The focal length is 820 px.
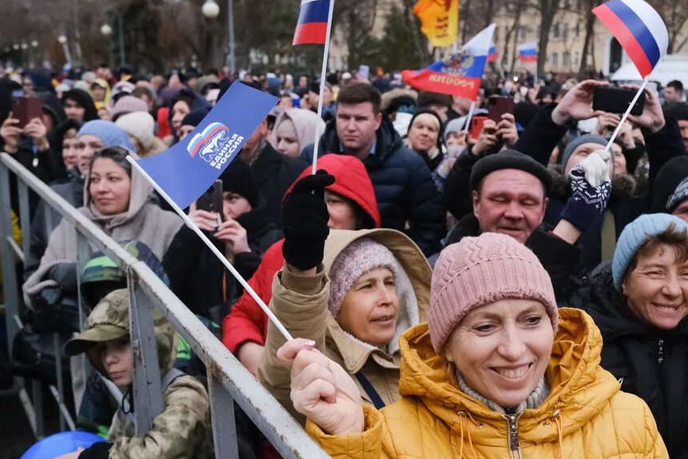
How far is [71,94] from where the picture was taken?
8367mm

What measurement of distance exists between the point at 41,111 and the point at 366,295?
5.02 m

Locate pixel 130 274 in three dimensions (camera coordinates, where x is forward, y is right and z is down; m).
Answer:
(2.52, -0.63, 0.14)

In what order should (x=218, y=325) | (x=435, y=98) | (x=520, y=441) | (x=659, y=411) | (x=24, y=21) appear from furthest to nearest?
(x=24, y=21) → (x=435, y=98) → (x=218, y=325) → (x=659, y=411) → (x=520, y=441)

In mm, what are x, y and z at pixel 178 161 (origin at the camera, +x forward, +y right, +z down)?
(2595, -502, -206)

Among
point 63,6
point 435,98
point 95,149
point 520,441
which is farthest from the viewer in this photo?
point 63,6

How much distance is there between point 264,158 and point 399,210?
89cm

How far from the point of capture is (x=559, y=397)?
69.1 inches

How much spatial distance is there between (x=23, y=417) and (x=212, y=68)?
1244 inches

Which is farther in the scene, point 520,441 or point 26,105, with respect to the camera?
point 26,105

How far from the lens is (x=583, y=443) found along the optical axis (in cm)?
176

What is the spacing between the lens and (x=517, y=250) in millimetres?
1852

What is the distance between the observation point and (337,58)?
205ft

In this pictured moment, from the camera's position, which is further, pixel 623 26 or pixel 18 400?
pixel 18 400

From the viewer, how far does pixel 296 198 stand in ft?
6.73

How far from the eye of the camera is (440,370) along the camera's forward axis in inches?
73.3

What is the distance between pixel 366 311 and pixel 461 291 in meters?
0.67

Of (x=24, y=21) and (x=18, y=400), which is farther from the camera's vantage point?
(x=24, y=21)

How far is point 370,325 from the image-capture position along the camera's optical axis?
2.44 meters

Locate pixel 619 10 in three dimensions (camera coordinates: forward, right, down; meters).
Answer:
(4.31, 1.48, -1.18)

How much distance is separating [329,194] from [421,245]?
1.75 metres

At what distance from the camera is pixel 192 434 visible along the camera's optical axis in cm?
254

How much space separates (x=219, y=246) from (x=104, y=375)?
87cm
